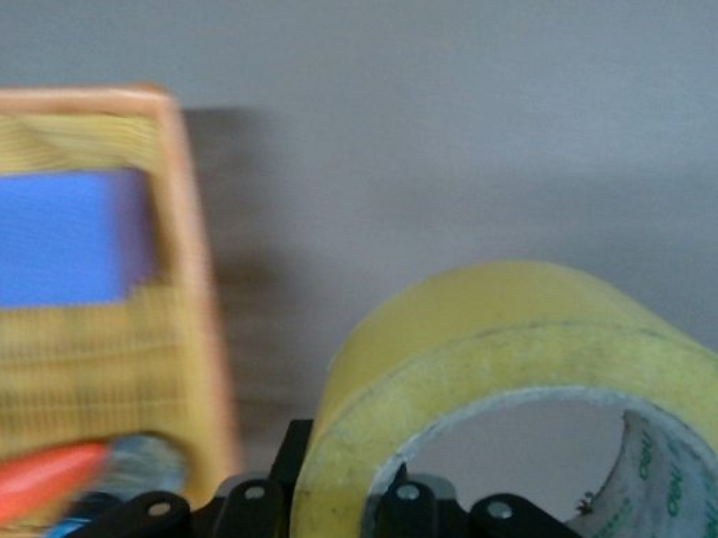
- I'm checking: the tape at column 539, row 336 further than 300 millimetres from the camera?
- No.
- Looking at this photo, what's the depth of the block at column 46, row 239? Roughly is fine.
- About 247 millimetres.
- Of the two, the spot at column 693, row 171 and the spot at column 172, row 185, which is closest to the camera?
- The spot at column 172, row 185.
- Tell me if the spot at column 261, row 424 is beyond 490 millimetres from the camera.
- No.
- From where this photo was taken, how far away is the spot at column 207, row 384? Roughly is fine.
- About 257 millimetres.
